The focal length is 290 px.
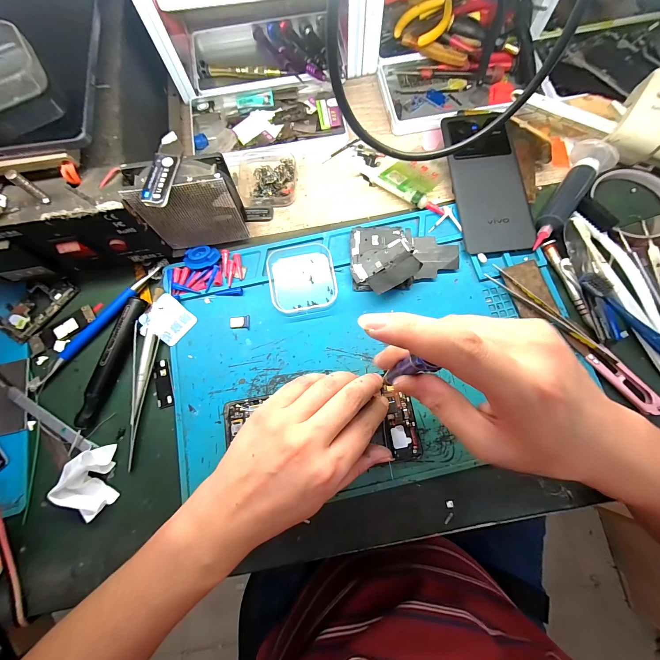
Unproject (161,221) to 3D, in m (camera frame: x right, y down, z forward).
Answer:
(-0.149, -0.095, 0.256)

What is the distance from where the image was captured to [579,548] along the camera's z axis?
0.869m

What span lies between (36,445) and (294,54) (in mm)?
496

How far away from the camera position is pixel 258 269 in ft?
0.965

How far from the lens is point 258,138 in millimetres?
338

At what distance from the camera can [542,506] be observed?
239 mm

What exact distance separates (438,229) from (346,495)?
26.7 cm

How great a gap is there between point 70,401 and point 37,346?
6.7 cm

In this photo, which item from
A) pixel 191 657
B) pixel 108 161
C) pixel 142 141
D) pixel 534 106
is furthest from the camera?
pixel 191 657

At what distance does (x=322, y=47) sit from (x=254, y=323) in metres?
0.342

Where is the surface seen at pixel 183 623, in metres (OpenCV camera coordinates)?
(-0.431, 0.861, 0.849)

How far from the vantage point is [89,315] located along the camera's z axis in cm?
28.5

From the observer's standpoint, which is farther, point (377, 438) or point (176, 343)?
point (176, 343)

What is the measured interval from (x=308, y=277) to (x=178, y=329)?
0.135m

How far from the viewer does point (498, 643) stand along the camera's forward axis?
0.246 metres

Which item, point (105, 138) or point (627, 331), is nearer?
point (105, 138)

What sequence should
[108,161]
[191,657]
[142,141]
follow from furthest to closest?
[191,657]
[142,141]
[108,161]

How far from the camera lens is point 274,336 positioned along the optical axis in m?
0.281

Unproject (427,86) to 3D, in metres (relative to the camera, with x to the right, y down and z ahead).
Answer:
(0.119, -0.297, 0.353)

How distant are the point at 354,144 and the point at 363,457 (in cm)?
33.3

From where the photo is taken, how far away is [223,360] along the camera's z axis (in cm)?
27.5

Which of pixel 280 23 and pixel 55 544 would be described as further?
pixel 280 23

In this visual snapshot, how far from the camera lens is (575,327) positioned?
0.875 ft
